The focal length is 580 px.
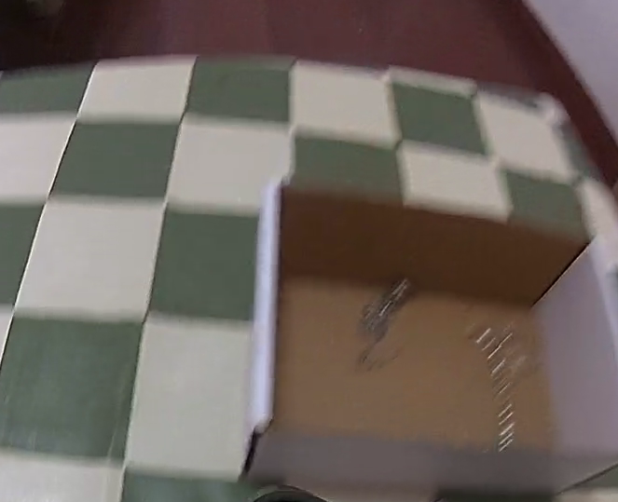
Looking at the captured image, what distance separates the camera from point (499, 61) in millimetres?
1402

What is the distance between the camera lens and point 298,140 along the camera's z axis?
397 millimetres

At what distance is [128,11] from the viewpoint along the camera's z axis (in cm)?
127.4

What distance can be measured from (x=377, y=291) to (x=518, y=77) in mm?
1262

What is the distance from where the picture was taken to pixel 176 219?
0.338 m

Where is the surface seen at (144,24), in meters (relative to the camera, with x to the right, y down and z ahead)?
(-0.359, -0.552, 1.244)

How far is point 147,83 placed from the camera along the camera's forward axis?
0.413 metres

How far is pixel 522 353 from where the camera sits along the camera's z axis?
324mm

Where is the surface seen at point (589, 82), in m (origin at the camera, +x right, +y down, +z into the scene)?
(0.694, -0.448, 1.261)

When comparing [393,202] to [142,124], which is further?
[142,124]

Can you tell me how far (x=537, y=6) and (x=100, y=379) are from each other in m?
1.628

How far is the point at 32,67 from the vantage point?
110.8 cm

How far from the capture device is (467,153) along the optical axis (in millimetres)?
422

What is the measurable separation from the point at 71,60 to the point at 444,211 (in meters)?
1.101

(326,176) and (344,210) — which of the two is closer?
(344,210)

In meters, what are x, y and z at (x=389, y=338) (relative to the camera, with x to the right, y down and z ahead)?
(0.045, 0.047, 0.313)

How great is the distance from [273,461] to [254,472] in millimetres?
23

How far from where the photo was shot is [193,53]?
3.905 feet

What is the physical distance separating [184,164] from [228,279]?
95mm

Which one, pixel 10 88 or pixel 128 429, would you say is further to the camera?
pixel 10 88

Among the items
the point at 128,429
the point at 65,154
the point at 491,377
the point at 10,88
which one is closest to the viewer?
the point at 128,429

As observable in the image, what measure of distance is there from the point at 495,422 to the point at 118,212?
25.1 centimetres

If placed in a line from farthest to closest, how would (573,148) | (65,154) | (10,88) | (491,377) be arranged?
(573,148), (10,88), (65,154), (491,377)
